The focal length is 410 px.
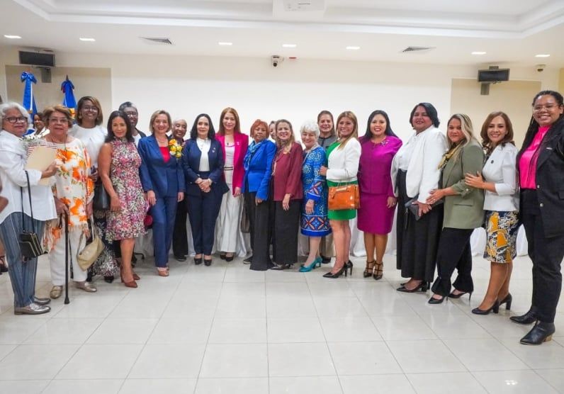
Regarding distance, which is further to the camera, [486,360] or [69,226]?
[69,226]

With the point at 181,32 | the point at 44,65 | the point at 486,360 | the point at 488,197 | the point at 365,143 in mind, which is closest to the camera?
the point at 486,360

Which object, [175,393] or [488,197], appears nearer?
[175,393]

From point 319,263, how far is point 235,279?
94 centimetres

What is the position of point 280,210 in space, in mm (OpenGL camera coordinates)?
(-17, -129, -4012)

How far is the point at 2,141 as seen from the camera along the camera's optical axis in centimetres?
270

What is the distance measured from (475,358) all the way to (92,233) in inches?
116

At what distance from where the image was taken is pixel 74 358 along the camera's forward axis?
7.75 feet

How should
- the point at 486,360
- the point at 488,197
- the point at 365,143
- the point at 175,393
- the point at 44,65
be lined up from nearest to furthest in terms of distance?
the point at 175,393
the point at 486,360
the point at 488,197
the point at 365,143
the point at 44,65

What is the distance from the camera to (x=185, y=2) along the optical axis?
4.61 meters

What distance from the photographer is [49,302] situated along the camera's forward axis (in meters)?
3.15

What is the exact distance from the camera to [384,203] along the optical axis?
11.9 ft

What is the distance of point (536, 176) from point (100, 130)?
334 centimetres

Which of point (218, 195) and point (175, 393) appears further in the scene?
point (218, 195)

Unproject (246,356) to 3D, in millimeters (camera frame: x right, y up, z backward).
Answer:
(-212, -943, -2420)

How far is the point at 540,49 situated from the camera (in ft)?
19.0

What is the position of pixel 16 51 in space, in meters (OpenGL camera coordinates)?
(-4.18, 2.30, -6.43)

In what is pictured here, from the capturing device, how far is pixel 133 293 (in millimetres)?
3445

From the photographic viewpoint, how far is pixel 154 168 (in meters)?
3.68

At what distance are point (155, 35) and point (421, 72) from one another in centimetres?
443

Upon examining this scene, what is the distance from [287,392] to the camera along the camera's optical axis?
6.78 feet

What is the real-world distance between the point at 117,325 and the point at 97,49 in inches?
198

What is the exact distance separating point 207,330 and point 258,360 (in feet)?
1.71
